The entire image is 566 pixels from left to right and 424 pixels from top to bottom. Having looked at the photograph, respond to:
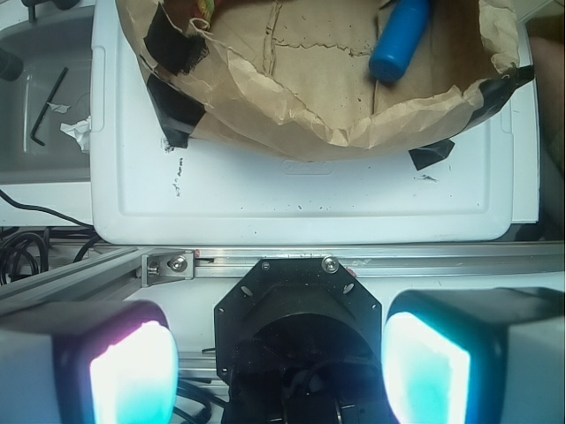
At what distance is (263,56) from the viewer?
26.6 centimetres

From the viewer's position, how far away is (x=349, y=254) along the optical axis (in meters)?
0.27

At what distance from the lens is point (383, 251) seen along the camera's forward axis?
27.2 cm

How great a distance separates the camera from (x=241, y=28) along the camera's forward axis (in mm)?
267

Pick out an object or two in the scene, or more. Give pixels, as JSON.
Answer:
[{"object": "blue bottle", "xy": [399, 39]}, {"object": "aluminium rail", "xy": [355, 264]}, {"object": "bag", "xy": [301, 124]}, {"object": "Allen key", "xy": [46, 108]}]

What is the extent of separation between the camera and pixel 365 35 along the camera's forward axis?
0.27 metres

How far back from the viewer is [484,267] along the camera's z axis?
273 millimetres

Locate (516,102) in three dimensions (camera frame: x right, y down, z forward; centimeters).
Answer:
(25.5, -11.8, 27.4)

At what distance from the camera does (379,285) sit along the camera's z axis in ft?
0.89

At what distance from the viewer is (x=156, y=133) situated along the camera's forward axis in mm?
276

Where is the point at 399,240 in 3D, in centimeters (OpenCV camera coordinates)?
(12.3, 2.3, 27.2)
